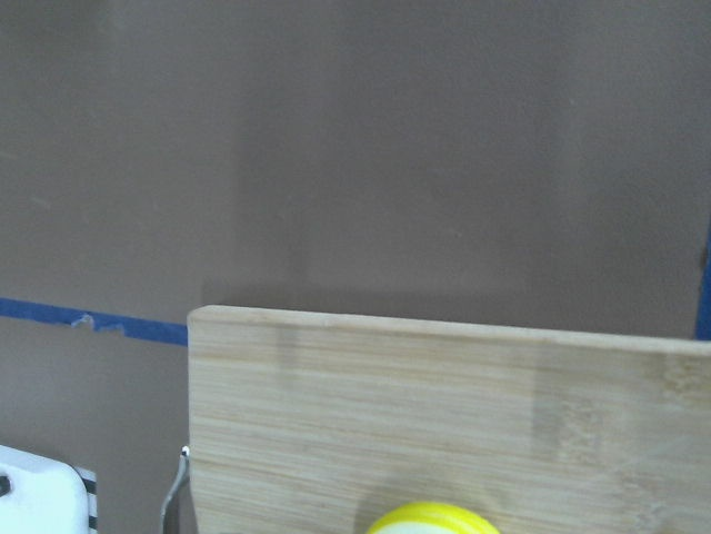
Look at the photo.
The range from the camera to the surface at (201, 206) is 24 centimeters.
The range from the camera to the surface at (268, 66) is 22 centimeters.
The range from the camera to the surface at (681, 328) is 18 centimeters.
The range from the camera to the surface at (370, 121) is 21 centimeters.
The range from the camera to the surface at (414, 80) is 20 centimeters.
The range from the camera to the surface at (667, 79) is 17 centimeters.
